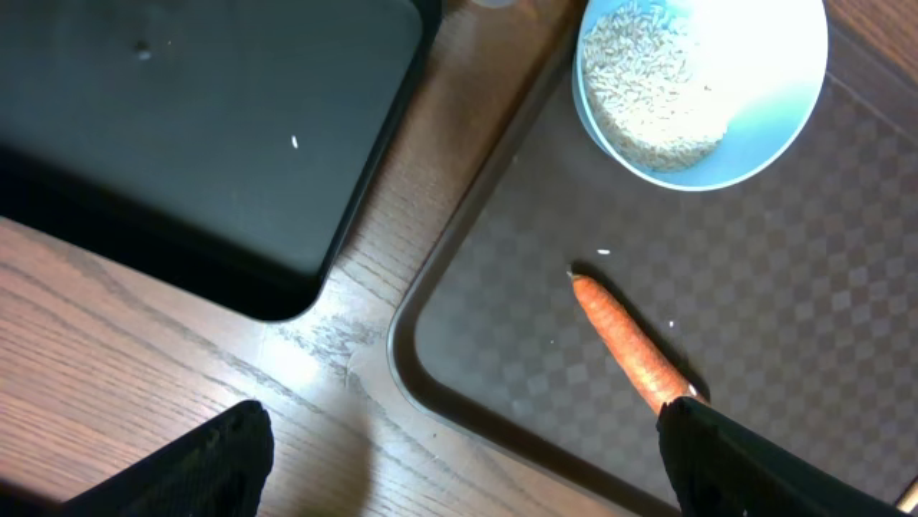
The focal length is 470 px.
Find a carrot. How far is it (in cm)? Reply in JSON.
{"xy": [661, 385], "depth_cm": 26.5}
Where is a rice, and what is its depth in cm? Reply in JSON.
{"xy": [651, 92], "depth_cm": 24.3}
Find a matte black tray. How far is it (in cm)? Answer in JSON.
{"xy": [202, 114], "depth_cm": 24.5}
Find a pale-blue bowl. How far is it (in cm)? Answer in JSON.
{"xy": [769, 33], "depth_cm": 23.2}
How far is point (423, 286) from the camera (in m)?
0.268
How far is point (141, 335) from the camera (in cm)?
26.5
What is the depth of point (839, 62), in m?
0.260
